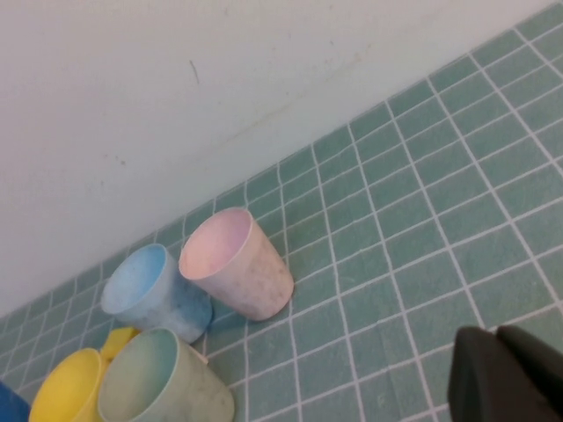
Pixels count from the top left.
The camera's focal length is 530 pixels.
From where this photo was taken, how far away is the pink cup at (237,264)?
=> 410 millimeters.
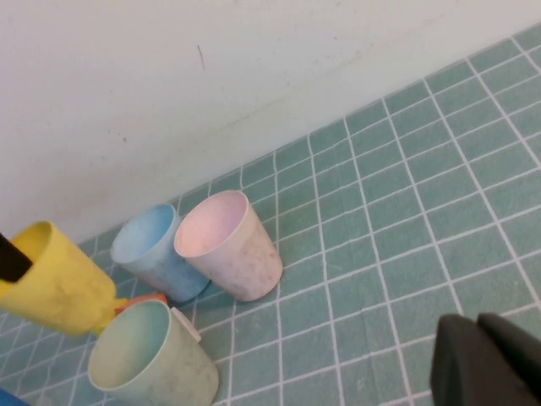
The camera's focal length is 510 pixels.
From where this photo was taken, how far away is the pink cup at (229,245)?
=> 408 millimeters.
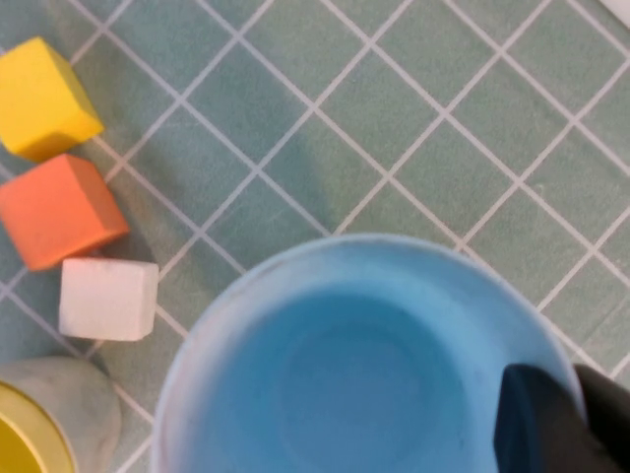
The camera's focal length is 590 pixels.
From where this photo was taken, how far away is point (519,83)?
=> 281 millimeters.
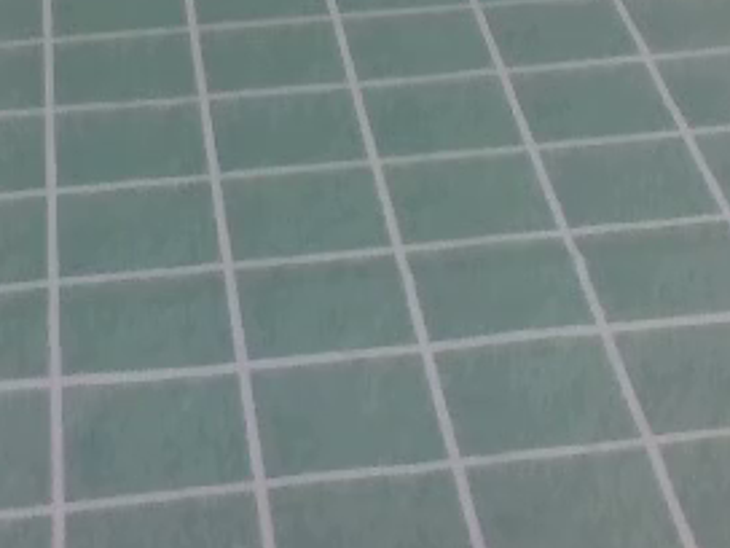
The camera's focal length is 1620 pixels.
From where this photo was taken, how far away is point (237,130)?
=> 472 millimeters.
